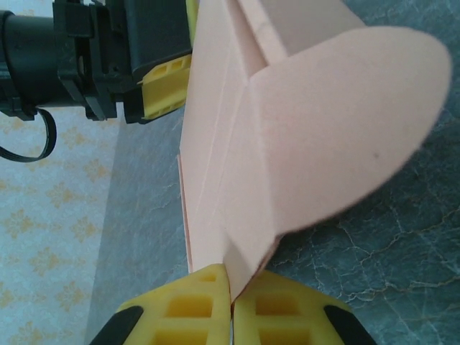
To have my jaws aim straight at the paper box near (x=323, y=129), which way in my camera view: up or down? up
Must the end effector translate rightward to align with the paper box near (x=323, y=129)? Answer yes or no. Yes.
